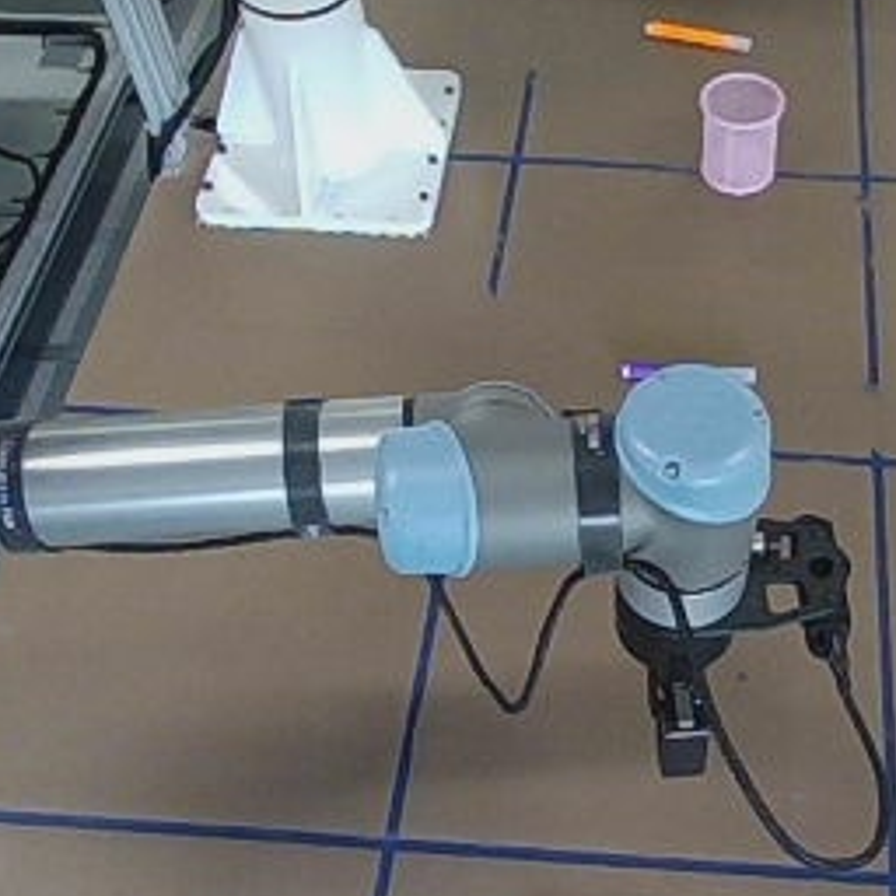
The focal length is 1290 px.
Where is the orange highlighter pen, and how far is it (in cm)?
(659, 29), 161.4 cm
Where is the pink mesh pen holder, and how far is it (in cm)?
(740, 134), 138.3 cm
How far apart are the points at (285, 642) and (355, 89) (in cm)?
60.7
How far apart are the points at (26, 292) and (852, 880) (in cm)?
198.8
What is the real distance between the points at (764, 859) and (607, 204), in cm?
75.7
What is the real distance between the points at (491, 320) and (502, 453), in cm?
74.4
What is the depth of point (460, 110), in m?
1.53
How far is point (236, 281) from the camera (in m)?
1.37
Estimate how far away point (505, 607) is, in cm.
114.9
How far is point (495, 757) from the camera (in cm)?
106.6
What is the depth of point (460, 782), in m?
1.06
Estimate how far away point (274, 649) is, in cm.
112.3
